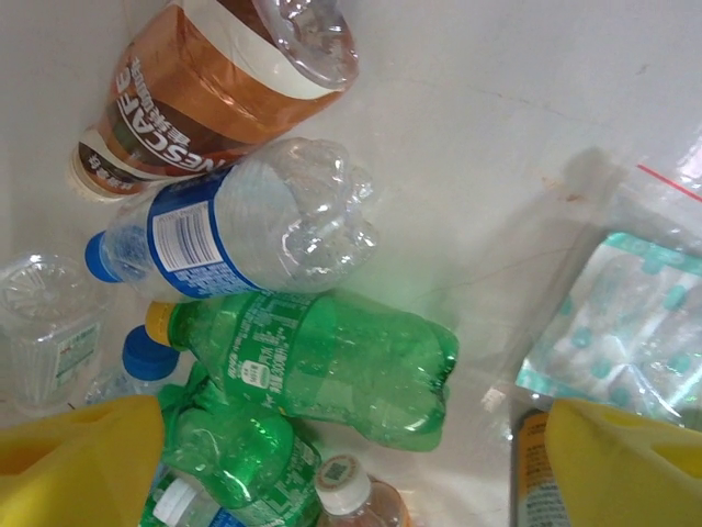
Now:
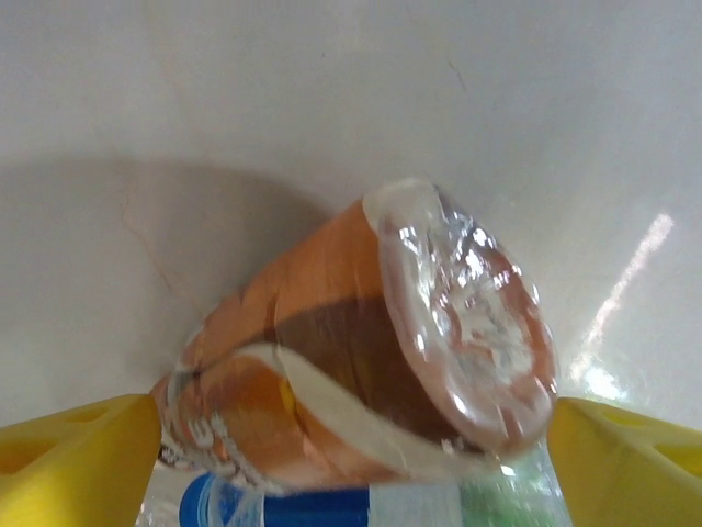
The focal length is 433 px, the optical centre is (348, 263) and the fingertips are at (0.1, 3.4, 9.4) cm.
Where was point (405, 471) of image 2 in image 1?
[234, 51]
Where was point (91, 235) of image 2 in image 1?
out of view
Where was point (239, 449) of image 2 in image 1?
[144, 79]
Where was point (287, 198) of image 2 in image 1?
out of view
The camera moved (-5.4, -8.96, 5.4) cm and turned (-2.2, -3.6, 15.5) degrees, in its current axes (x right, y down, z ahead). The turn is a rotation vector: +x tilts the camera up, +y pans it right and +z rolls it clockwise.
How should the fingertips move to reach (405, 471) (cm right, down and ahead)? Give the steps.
Same point in image 1: (234, 51)
Lens distortion: small
Without the rotation = (234, 51) rotated by (2.2, 3.6, -15.5) degrees = (206, 69)
Parallax in y = 69 - 471 = -402 px
Pixels from centre = 69 - 263 = -194 px
Depth = (focal length * move down - pixels from centre * move ahead) / parallax = (433 * (-8.96) - (-194) * 5.4) / (-402) = (-3879.68 - (-1047.6)) / (-402) = -2832.08 / (-402) = 7.0 cm
Right of the camera = (x - centre x) * depth / focal length = (405 - 348) * 7.0 / 433 = 0.9 cm
Down from the camera = (y - centre y) * depth / focal length = (471 - 263) * 7.0 / 433 = 3.4 cm
From the fingertips = (right, down, depth) - fingertips = (0.9, 3.4, 7.0) - (0.1, 3.4, 9.4) = (0.8, 0.0, -2.4) cm
Between the fingers? maybe
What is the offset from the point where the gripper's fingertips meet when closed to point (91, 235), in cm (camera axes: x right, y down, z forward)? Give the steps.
Same point in image 1: out of view, so can't triangulate
Depth ~ 15.2 cm
Right of the camera = (x - centre x) * depth / focal length = (91 - 348) * 15.2 / 433 = -9.0 cm
Down from the camera = (y - centre y) * depth / focal length = (235 - 263) * 15.2 / 433 = -1.0 cm
From the fingertips = (right, down, depth) - fingertips = (-9.0, -1.0, 15.2) - (0.1, 3.4, 9.4) = (-9.1, -4.4, 5.8) cm
Between the fingers? no
